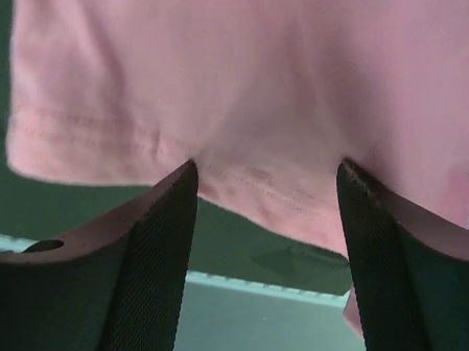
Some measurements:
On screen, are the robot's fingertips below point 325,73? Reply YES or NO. YES.
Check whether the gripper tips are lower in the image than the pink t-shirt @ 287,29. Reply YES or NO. YES.
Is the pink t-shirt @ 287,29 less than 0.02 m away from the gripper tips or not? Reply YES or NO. NO.
